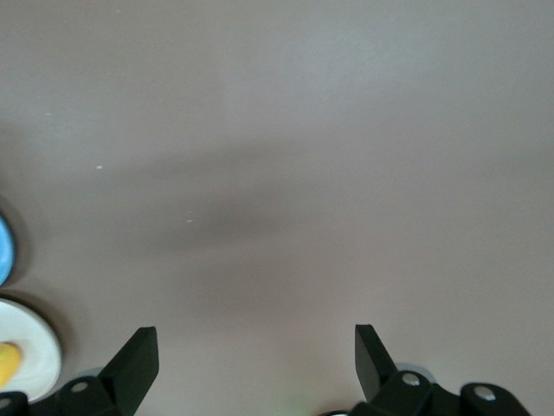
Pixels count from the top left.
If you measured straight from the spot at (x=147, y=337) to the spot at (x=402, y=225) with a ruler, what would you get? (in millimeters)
My estimate is 461 mm.

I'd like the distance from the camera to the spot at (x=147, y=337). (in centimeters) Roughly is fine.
Looks like 14 cm.

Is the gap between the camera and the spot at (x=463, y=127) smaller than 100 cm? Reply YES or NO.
YES

